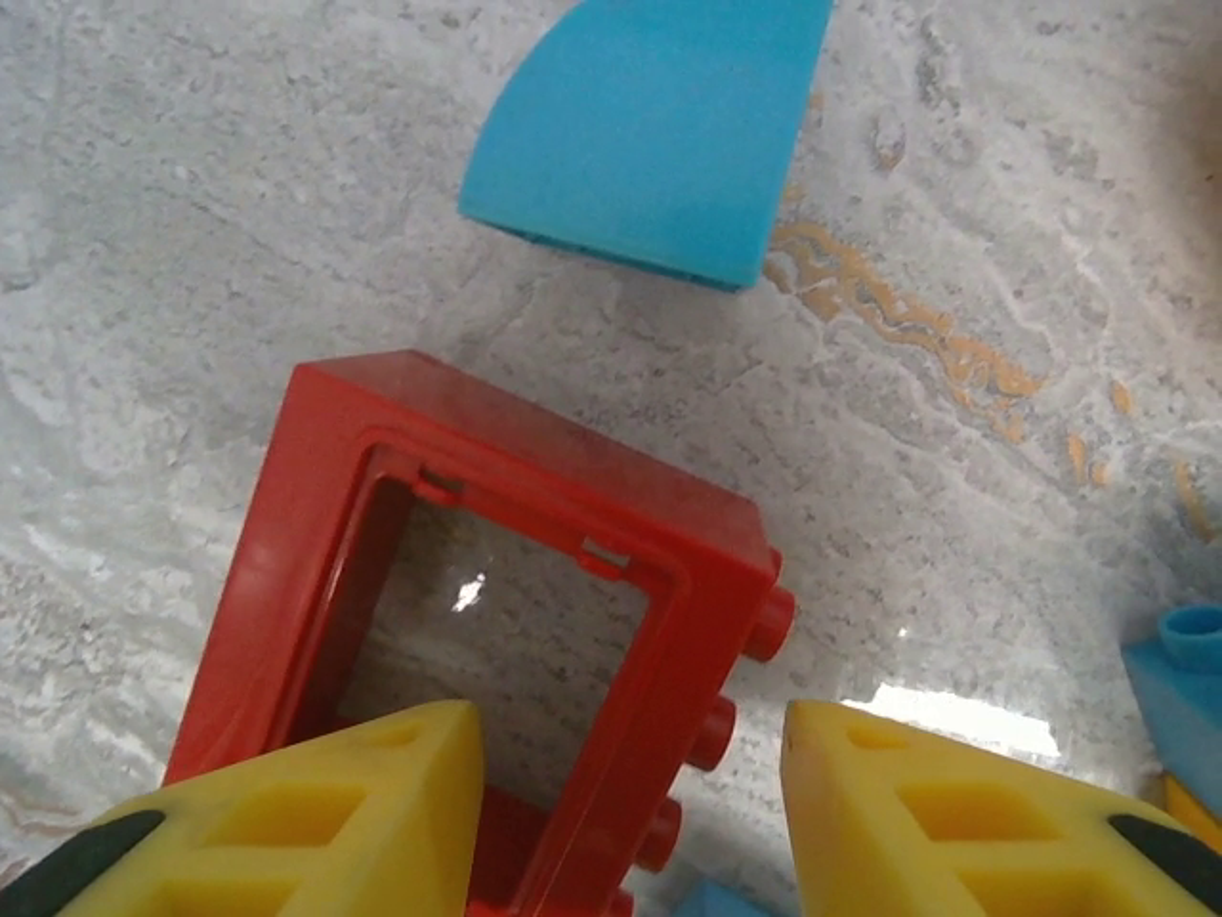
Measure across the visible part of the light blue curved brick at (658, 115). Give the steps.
Real size ≈ 2.8 cm
Opposite edges: (513, 78), (792, 149)
Apparent size = √((792 − 513)² + (149 − 78)²) = 288 px
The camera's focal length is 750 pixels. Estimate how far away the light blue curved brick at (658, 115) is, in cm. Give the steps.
Distance from the camera = focal length × real size / apparent size = 750 × 2.8 / 288 = 7.3 cm
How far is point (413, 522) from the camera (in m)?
0.12
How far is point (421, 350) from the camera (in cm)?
11.2
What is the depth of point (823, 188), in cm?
10.1
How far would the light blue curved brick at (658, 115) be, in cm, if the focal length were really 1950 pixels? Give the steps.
Distance from the camera = focal length × real size / apparent size = 1950 × 2.8 / 288 = 19.0 cm
